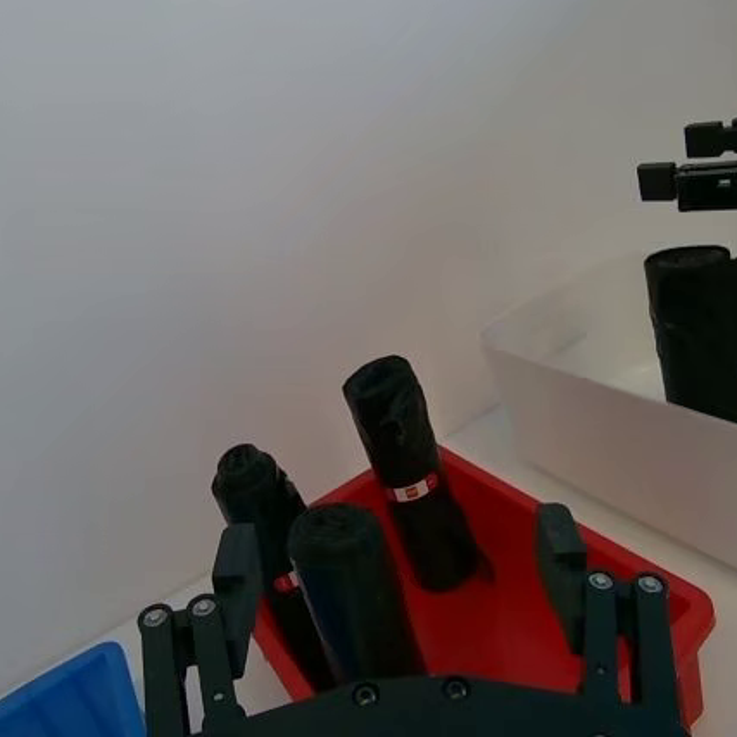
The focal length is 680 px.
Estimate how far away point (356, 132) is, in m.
0.534
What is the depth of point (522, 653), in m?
0.391
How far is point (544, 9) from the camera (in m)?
0.597
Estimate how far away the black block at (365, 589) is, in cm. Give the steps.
Real span: about 3.8 cm
Edge pixels: (310, 609), (398, 579)
Apparent span = sqrt((398 - 310)^2 + (609 - 579)^2) = 93 px
Distance = focal length * real span / apparent span = 680 * 3.8 / 93 = 27.8 cm
